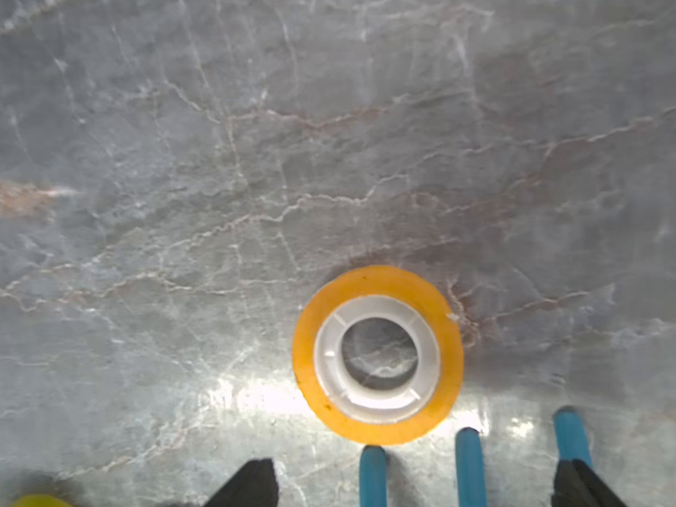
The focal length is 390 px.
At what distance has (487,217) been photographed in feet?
0.363

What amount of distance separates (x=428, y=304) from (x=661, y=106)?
85 mm

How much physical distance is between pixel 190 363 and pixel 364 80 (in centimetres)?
10.5

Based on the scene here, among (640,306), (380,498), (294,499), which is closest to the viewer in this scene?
(640,306)

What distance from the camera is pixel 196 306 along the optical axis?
140 mm

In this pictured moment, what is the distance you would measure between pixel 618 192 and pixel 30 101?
0.184 meters

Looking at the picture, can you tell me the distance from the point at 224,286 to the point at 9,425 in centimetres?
10.3

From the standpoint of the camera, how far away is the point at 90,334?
15.3cm

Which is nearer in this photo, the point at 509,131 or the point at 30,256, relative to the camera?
the point at 509,131

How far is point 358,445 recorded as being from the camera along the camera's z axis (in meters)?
0.133

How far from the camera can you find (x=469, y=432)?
120 millimetres

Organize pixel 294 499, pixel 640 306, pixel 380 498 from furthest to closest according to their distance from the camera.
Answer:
pixel 294 499
pixel 380 498
pixel 640 306

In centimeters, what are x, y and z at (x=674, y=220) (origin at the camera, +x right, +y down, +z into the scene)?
(9.8, -0.9, 9.6)

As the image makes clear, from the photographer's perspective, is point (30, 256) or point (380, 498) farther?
point (30, 256)

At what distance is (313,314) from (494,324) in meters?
0.058

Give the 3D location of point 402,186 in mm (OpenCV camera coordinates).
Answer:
(20, -19, 116)

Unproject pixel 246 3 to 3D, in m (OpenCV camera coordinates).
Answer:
(-0.025, -0.068, 0.121)

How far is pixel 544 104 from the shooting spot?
102 mm

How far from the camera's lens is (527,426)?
116 millimetres

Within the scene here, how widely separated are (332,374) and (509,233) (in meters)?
0.070

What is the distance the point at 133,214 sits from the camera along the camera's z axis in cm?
14.1

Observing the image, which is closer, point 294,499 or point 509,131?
point 509,131

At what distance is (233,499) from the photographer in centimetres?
8.2
